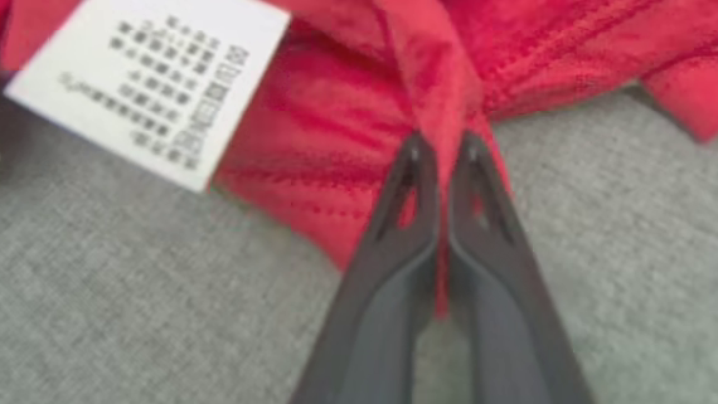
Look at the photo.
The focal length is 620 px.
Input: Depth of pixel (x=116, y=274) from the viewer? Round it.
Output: 12 cm
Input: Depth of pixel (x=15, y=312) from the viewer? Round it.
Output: 12 cm
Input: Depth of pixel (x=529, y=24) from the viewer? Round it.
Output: 11 cm
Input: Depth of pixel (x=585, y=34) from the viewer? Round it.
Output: 11 cm
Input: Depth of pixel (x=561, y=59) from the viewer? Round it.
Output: 11 cm
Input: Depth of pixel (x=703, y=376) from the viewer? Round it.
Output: 10 cm
